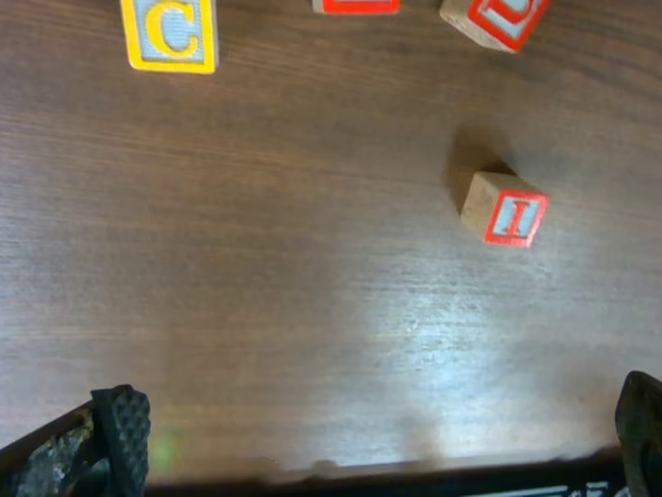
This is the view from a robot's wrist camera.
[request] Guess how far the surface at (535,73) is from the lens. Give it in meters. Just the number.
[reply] 0.221
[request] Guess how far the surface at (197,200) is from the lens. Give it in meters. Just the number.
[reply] 0.228
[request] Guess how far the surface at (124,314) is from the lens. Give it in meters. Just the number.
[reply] 0.252
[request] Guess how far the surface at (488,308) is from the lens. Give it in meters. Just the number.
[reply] 0.292
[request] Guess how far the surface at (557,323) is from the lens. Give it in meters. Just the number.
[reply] 0.310
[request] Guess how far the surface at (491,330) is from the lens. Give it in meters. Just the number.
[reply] 0.302
